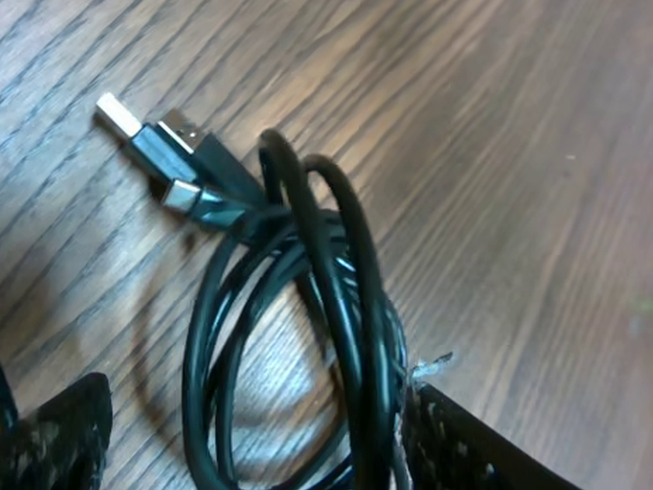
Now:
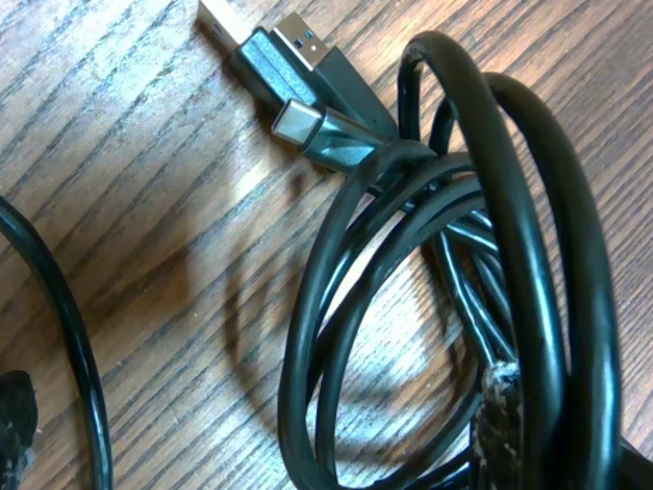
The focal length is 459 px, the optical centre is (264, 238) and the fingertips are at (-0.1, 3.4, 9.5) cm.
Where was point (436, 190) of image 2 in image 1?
[296, 240]
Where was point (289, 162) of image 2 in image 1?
[179, 225]
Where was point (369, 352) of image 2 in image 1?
[263, 379]
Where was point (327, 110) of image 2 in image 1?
[205, 185]
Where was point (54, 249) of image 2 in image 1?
out of view
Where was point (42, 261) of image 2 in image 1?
out of view
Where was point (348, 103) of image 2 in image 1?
[222, 177]
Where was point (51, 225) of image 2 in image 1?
out of view
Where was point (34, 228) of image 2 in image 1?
out of view
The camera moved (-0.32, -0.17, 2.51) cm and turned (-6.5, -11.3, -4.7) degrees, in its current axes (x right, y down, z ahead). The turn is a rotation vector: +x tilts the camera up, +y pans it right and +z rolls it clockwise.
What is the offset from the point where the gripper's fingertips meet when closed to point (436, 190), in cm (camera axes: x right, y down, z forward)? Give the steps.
In image 1: (296, 240)
Lens distortion: small
With the camera's turn undone = (296, 240) rotated by (6.5, 11.3, 4.7) degrees = (392, 193)
Disparity in x = 392 - 436 = -44 px
Pixels from centre = 392 - 264 = 128 px
Depth = (focal length * move right - pixels from centre * move ahead) / disparity = (459 * (-0.32) - 128 * 2.51) / (-44) = (-146.88 - 321.28) / (-44) = -468.16 / (-44) = 10.6 cm
Right of the camera = (x - centre x) * depth / focal length = (436 - 264) * 10.6 / 459 = 4.0 cm
Down from the camera = (y - centre y) * depth / focal length = (190 - 238) * 10.6 / 459 = -1.1 cm
From the fingertips = (right, down, depth) - fingertips = (4.0, -1.1, 10.6) - (-0.1, 3.4, 9.5) = (4.1, -4.5, 1.1) cm
Would the fingertips close on that exact spot? no
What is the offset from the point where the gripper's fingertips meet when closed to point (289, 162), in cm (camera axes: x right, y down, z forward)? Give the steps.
In image 1: (179, 225)
Lens distortion: small
With the camera's turn undone = (179, 225) rotated by (6.5, 11.3, 4.7) degrees = (274, 170)
Disparity in x = 274 - 289 = -15 px
Pixels from centre = 274 - 264 = 10 px
Depth = (focal length * move right - pixels from centre * move ahead) / disparity = (459 * (-0.32) - 10 * 2.51) / (-15) = (-146.88 - 25.1) / (-15) = -171.98 / (-15) = 11.5 cm
Right of the camera = (x - centre x) * depth / focal length = (289 - 264) * 11.5 / 459 = 0.6 cm
Down from the camera = (y - centre y) * depth / focal length = (162 - 238) * 11.5 / 459 = -1.9 cm
From the fingertips = (right, down, depth) - fingertips = (0.6, -1.9, 11.5) - (-0.1, 3.4, 9.5) = (0.7, -5.3, 2.0) cm
Would the fingertips close on that exact spot? no
